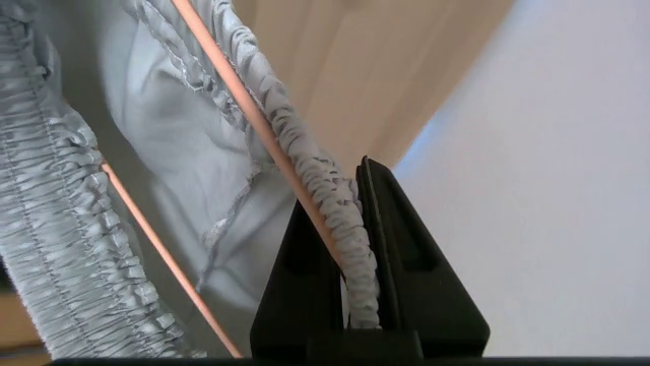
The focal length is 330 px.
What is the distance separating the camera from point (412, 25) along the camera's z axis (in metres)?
0.728

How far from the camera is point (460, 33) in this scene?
730mm

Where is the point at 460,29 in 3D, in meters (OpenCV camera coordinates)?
(0.307, -0.340, 0.726)

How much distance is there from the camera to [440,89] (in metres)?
0.838

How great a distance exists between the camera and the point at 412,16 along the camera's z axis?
2.340ft

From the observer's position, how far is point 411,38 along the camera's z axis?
2.469 ft

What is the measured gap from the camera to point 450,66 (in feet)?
2.583

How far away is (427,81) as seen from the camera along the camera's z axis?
0.828 metres

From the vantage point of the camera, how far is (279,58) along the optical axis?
74.3 cm

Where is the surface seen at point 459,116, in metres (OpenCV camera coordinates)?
(0.342, -0.166, 0.818)

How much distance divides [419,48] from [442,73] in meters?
0.087

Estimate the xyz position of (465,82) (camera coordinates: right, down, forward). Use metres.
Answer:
(0.342, -0.239, 0.782)

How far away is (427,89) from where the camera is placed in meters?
0.843
